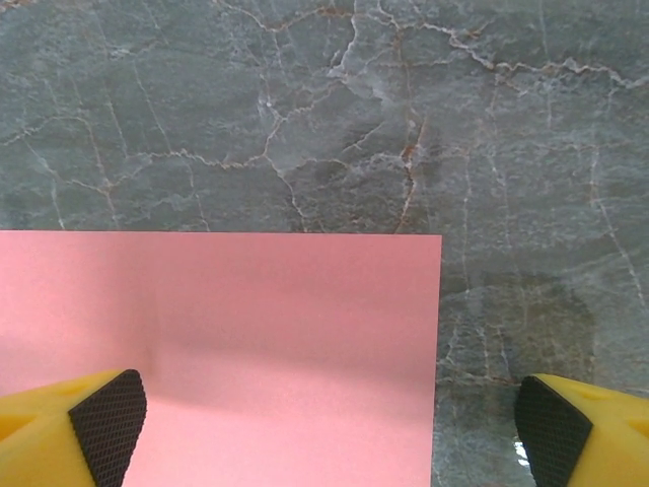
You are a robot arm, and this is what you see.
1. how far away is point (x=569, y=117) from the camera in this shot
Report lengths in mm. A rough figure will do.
82 mm.
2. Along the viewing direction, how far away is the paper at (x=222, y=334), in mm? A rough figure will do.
99 mm.
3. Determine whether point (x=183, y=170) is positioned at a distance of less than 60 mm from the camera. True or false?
False.
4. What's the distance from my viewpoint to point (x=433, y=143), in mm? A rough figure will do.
86 mm.
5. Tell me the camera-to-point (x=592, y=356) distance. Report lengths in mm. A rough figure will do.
90 mm.
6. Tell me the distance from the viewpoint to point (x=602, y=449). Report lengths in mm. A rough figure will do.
65 mm.
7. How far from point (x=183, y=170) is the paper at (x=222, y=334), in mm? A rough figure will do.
41 mm.
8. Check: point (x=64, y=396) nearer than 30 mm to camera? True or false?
False.
